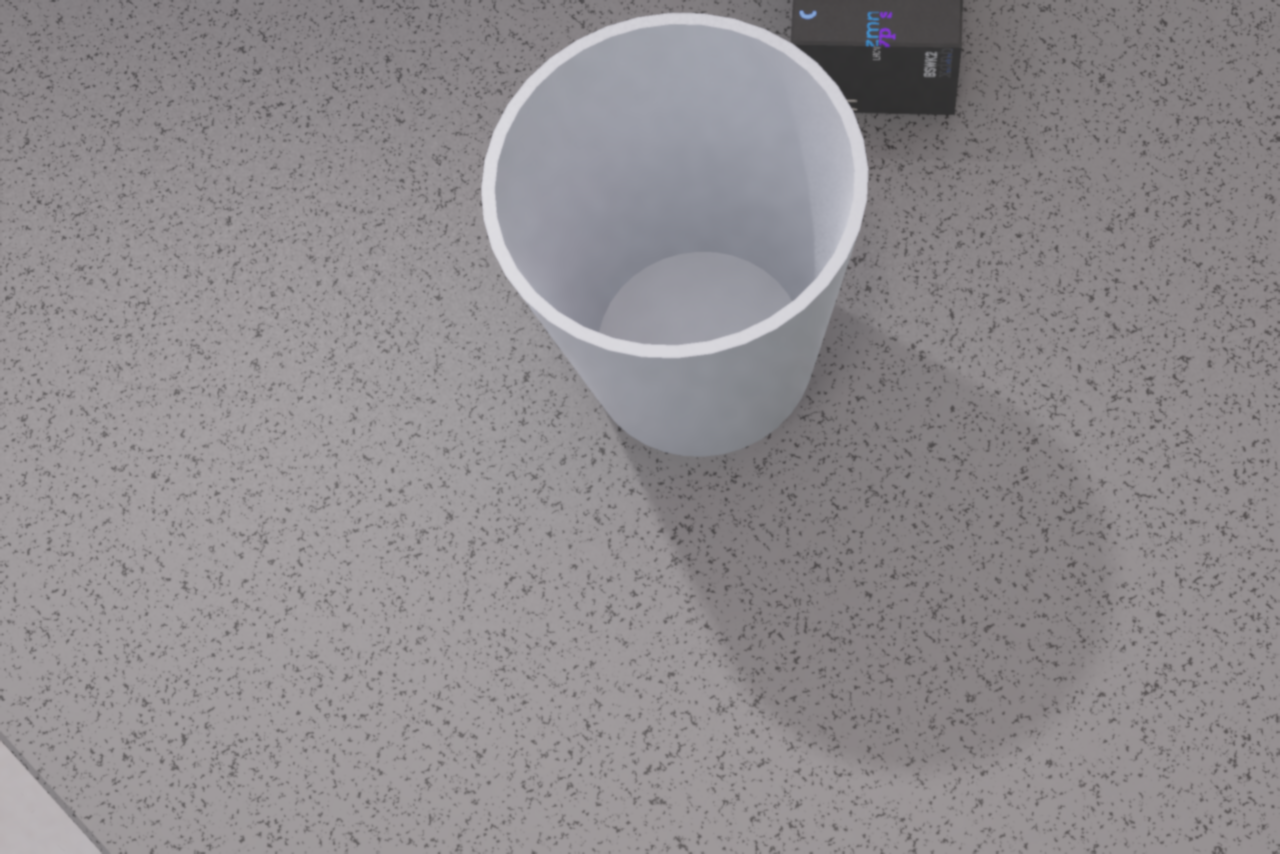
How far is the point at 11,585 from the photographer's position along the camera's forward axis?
57.0 cm

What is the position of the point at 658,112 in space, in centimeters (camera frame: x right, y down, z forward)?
(0.5, -8.1, 52.6)

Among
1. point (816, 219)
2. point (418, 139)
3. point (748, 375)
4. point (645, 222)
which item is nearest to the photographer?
point (748, 375)

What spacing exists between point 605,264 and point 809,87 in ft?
0.317

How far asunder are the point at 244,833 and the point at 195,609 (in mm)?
64

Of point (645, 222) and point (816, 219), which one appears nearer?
point (816, 219)

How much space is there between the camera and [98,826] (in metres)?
0.543

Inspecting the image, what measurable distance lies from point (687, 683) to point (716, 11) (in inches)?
8.13

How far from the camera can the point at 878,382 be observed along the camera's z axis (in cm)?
56.8

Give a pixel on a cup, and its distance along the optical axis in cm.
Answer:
(680, 221), 56.9 cm

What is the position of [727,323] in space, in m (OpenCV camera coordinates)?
(0.025, -0.029, 0.574)

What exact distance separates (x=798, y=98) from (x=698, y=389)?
2.98 inches

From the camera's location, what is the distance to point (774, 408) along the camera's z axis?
541mm

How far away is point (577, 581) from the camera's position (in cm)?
55.5

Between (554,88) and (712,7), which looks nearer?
(554,88)

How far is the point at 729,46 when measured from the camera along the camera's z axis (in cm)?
50.0

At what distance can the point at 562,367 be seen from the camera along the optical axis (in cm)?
57.8

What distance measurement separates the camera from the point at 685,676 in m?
0.543
